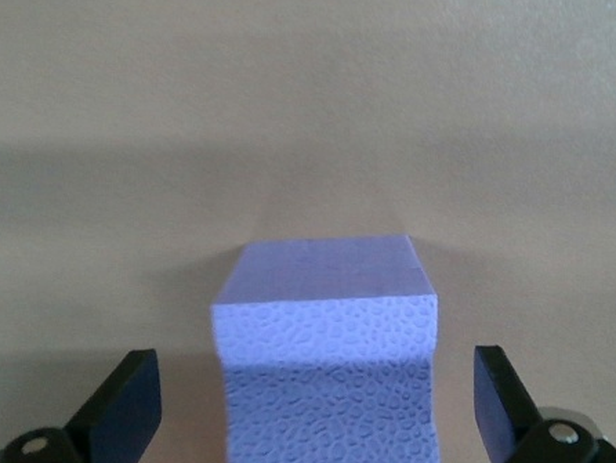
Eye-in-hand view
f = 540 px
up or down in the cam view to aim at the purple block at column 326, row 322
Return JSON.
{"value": "up"}
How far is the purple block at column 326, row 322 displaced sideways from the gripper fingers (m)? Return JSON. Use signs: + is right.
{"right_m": 0.004}
